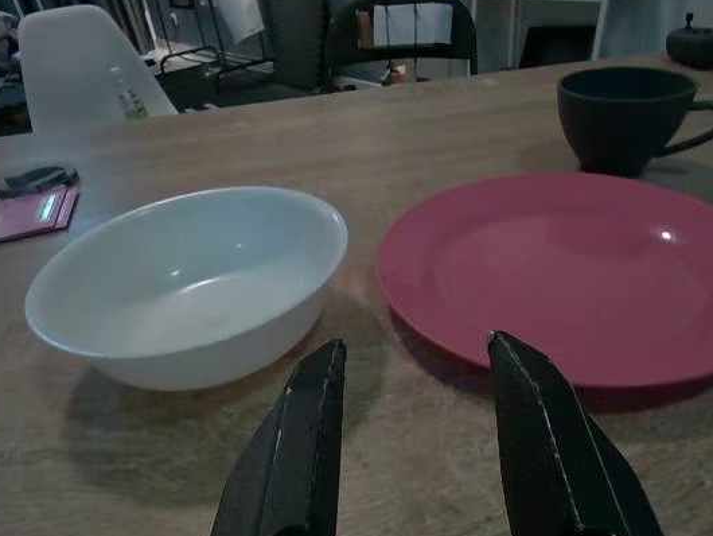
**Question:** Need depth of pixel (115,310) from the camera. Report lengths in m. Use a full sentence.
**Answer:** Measured from the camera, pixel (115,310) is 0.296 m away.

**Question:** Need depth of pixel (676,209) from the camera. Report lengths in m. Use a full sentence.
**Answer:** The camera sees pixel (676,209) at a depth of 0.329 m.

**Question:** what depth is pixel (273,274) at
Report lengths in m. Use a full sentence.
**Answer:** The camera sees pixel (273,274) at a depth of 0.320 m.

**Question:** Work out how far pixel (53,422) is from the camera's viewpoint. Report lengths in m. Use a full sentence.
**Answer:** Seen from the camera, pixel (53,422) lies at a depth of 0.256 m.

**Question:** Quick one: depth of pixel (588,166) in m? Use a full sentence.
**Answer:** The distance from the camera to pixel (588,166) is 0.411 m.

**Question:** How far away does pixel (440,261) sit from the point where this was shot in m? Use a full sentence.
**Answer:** The distance from the camera to pixel (440,261) is 0.319 m.

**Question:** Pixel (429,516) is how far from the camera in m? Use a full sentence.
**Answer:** Pixel (429,516) appears at a camera distance of 0.192 m.

